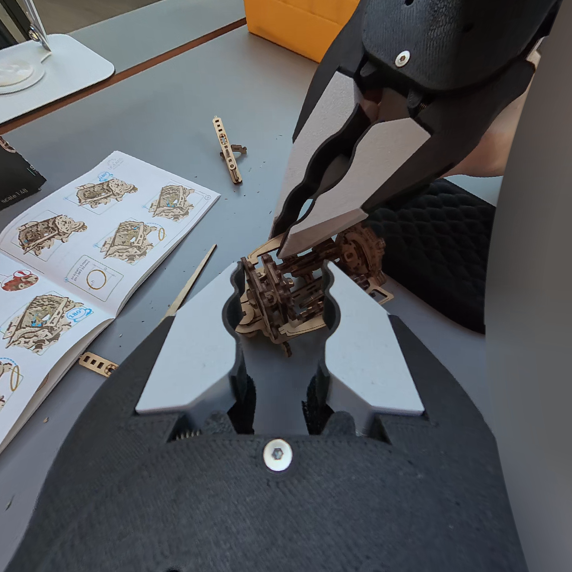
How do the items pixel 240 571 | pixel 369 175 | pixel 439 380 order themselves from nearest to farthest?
pixel 240 571 → pixel 439 380 → pixel 369 175

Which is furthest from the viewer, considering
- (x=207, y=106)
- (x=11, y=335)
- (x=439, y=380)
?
(x=207, y=106)

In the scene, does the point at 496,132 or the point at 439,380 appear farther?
the point at 496,132

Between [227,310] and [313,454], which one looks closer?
[313,454]

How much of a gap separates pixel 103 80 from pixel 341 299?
468 millimetres

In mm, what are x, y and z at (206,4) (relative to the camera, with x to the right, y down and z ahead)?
(-147, -520, 450)

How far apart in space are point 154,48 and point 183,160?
264 mm

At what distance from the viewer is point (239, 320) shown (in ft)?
0.362

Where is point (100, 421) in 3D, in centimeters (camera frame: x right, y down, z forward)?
(-4.6, 3.4, 6.0)

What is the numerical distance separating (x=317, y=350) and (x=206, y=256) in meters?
0.127

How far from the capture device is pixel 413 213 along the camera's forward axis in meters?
0.229

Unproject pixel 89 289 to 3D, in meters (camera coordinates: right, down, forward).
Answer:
(-0.162, 0.003, 0.200)

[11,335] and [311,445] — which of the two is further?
[11,335]

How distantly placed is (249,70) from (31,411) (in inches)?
18.29

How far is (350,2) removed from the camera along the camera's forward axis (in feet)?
0.964

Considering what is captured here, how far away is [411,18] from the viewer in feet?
0.340

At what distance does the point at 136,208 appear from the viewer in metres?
0.241

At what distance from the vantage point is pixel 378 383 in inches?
2.69

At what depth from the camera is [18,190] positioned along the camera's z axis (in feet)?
0.776

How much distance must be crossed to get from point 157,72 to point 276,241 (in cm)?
38.2

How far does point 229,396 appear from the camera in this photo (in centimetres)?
7.2

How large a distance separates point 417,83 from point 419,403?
0.412 ft

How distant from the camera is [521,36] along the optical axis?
0.280 feet
